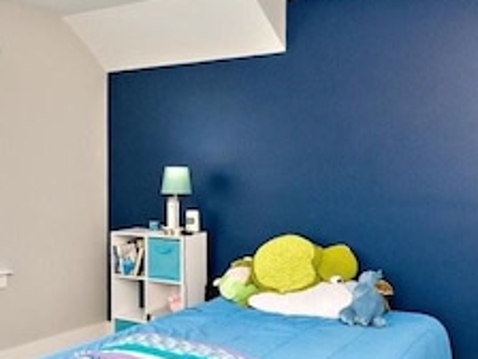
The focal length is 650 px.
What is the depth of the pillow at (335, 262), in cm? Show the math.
Edge pixels: (316, 264), (359, 264)
True size: about 23.9 cm
Size in the image = 359 - 316 = 43 px
Depth = focal length * true size / size in the image = 650 * 23.9 / 43 = 361.3 cm
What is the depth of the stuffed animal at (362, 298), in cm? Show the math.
Edge pixels: (366, 270), (366, 326)
True size: about 27.7 cm
Size in the image = 326 - 270 = 56 px
Depth = focal length * true size / size in the image = 650 * 27.7 / 56 = 321.5 cm
